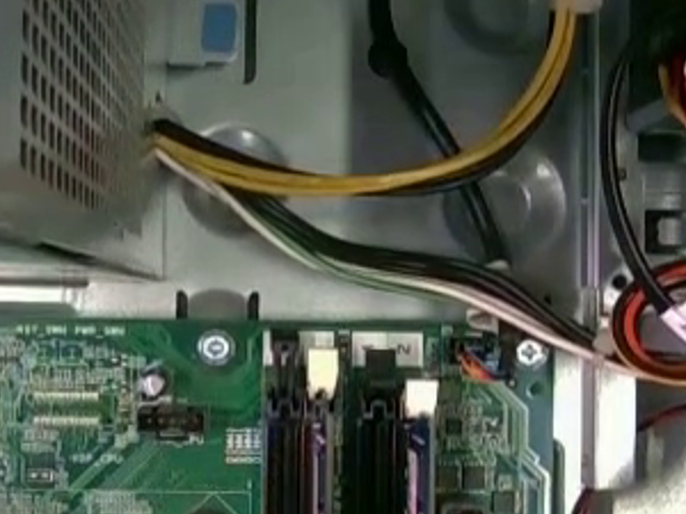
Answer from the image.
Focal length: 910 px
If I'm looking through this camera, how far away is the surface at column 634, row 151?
22.5 cm.
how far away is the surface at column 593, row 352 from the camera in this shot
20.3 cm.
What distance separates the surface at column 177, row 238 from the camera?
21.8 cm.
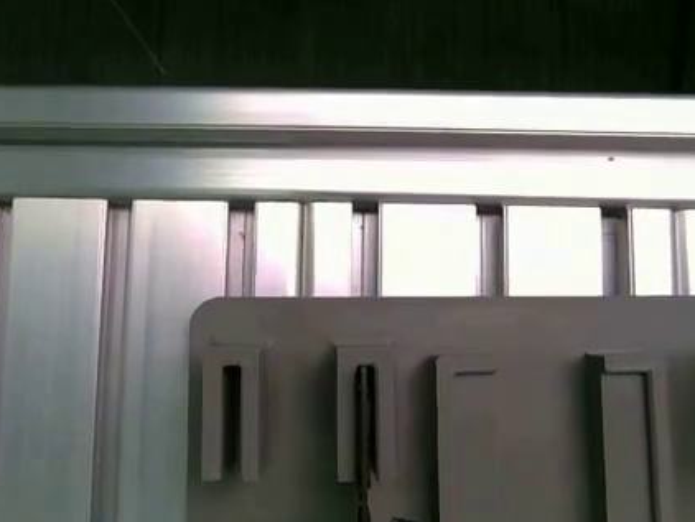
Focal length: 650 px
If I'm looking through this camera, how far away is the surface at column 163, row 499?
19.7 cm.
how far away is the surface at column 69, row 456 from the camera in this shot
19.7 cm.
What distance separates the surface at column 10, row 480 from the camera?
19.5 cm.
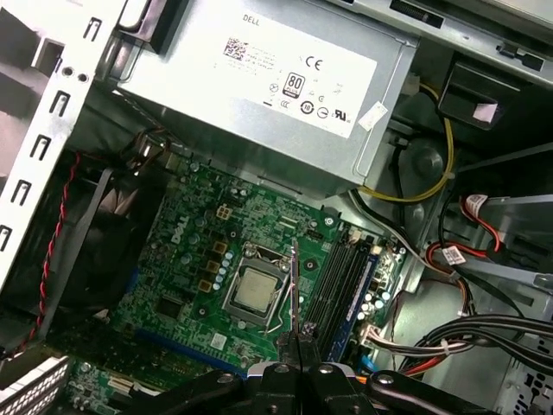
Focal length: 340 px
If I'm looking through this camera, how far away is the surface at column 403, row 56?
17.3 cm.
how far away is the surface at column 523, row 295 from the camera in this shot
27.1 cm.
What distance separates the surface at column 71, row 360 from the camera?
29.6 cm.
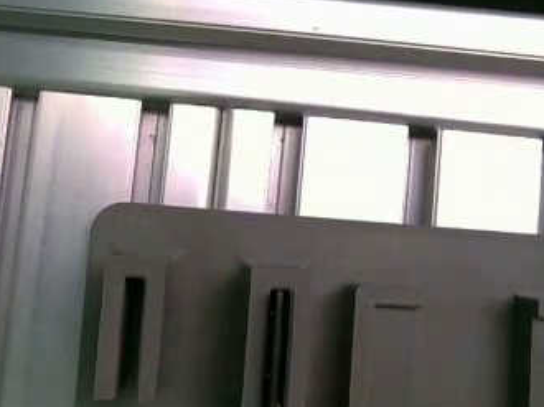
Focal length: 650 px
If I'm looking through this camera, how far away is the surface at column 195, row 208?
18.2 cm.
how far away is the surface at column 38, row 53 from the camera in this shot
18.6 cm.
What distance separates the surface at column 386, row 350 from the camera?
17.9 cm.
